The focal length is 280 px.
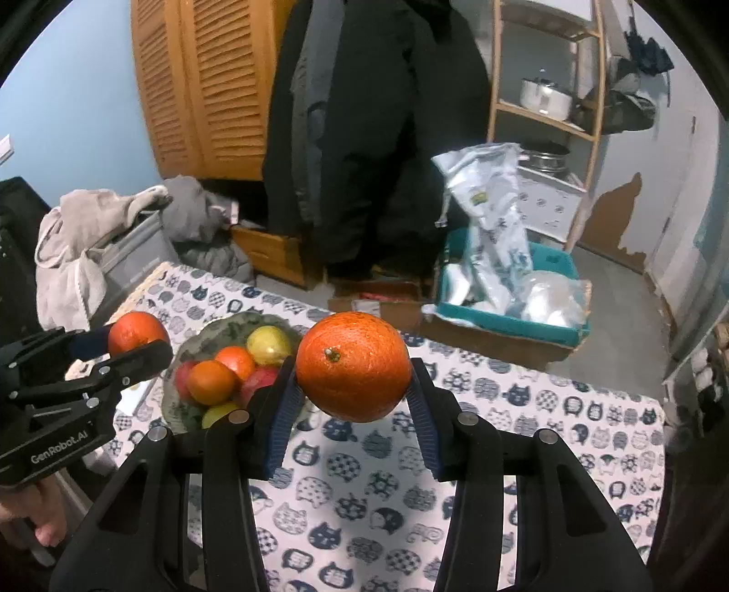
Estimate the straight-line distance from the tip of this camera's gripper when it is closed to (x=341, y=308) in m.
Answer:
0.673

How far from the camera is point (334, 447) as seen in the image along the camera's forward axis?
0.307 m

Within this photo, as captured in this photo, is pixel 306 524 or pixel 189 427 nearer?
pixel 306 524

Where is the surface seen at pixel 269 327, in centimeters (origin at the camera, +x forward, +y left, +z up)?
(38.5, 11.7, -4.6)

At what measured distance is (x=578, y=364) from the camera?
2.479 ft

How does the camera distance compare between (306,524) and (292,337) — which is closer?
(306,524)

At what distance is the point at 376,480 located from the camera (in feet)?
0.931

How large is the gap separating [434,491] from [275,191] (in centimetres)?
70.3

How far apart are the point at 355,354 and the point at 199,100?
0.969 metres

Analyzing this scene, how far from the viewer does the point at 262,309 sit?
18.90 inches

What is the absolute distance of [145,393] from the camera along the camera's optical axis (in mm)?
368

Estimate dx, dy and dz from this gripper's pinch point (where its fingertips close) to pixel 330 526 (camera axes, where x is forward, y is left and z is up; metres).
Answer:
(0.104, 0.026, -0.221)

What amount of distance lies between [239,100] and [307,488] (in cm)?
87.6

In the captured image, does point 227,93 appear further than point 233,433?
Yes

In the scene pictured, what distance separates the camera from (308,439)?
0.320 metres

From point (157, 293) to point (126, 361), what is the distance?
52.4cm

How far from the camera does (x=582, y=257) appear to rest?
117.7cm

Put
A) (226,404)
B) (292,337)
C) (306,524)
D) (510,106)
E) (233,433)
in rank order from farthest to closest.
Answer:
(510,106)
(292,337)
(226,404)
(306,524)
(233,433)

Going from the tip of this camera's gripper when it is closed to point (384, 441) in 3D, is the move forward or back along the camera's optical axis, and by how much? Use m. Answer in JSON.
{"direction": "forward", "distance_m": 0.186}

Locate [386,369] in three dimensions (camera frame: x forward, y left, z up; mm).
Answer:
(95, -12, -26)

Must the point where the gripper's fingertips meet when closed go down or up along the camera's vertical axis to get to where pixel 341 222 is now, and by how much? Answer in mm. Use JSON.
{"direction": "up", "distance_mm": 194}

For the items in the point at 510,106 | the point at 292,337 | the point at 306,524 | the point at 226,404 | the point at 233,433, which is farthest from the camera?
the point at 510,106

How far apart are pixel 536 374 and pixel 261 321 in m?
0.457

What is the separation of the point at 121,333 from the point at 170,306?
0.448 meters

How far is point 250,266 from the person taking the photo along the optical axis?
3.405 ft

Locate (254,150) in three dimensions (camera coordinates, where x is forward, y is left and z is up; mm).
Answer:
(704, 282, 417)

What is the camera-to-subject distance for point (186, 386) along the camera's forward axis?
13.05 inches
